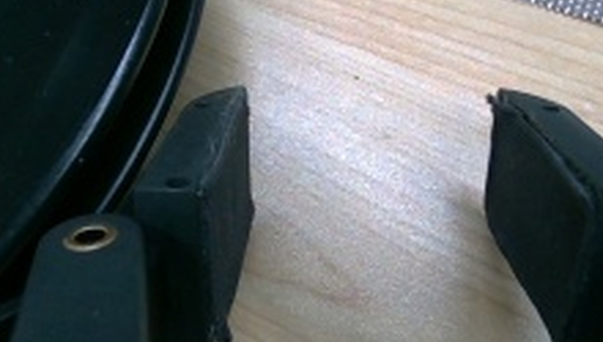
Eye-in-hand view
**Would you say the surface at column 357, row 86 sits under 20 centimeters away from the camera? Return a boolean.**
true

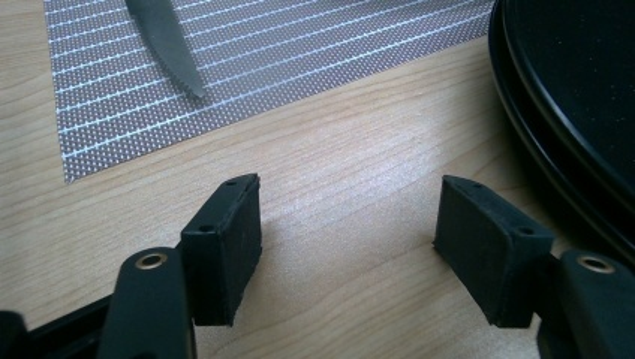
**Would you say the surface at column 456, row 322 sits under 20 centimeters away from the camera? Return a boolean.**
true

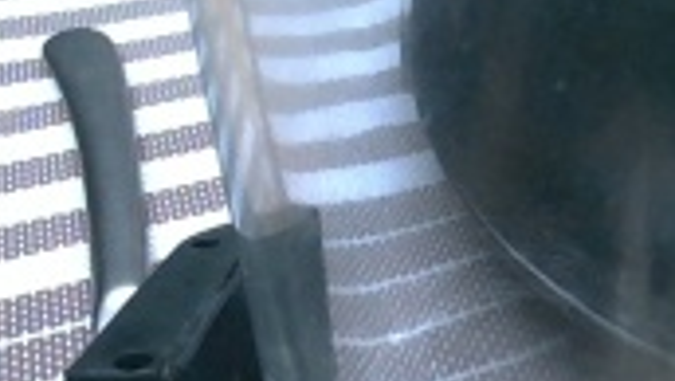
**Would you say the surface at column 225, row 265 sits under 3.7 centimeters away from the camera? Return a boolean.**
false

